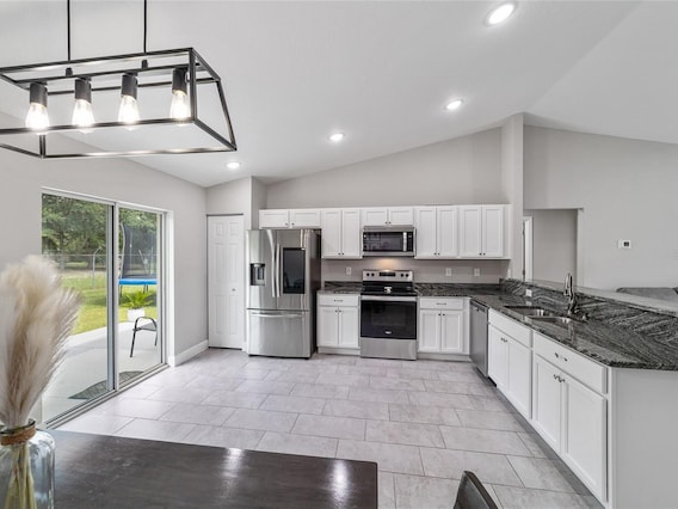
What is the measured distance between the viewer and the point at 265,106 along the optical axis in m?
2.75

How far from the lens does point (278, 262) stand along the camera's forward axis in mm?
4252

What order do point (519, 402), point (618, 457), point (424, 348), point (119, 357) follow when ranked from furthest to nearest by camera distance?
point (424, 348)
point (119, 357)
point (519, 402)
point (618, 457)

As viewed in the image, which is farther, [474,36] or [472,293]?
[472,293]

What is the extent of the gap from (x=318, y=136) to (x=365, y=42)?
1532 mm

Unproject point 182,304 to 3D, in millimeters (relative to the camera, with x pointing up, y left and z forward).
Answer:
(-662, 2099, 4079)

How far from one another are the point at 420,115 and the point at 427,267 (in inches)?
85.6

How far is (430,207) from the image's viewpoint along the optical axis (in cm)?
437

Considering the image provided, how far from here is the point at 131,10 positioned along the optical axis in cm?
153

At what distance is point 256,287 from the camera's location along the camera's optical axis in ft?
14.1

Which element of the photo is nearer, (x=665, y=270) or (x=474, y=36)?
(x=474, y=36)

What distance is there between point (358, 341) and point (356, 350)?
18 cm

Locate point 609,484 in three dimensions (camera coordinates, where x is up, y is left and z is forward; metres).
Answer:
(-1.21, -1.43, 1.65)

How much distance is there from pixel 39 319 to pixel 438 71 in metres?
3.11

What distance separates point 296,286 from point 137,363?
2.15 m

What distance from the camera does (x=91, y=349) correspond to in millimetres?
3104

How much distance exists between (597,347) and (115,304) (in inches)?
163

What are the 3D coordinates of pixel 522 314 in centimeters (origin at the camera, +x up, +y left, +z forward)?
(-57, -174, 296)

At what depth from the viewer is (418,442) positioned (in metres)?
2.43

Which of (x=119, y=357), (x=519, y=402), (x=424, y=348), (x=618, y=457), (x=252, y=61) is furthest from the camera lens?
(x=424, y=348)

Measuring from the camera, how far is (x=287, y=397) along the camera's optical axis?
10.3 ft

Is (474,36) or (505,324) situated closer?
(474,36)

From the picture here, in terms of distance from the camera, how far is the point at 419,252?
4418 mm
